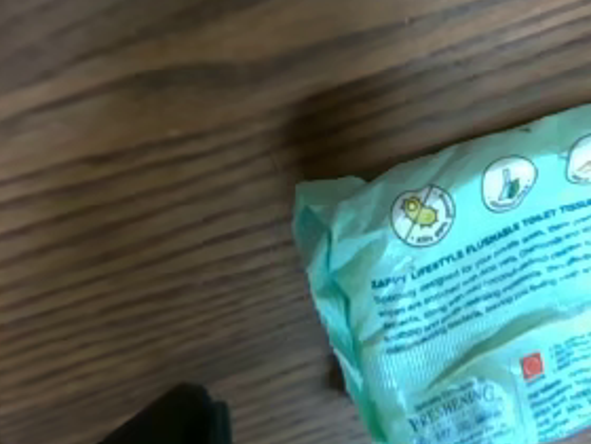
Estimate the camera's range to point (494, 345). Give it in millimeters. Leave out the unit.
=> 141
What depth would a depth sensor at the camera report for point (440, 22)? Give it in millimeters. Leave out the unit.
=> 149
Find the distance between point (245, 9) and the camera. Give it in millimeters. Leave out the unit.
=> 151
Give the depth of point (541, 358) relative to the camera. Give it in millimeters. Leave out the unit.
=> 142
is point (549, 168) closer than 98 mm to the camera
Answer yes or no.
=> no
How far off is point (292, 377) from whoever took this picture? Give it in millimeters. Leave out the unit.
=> 180
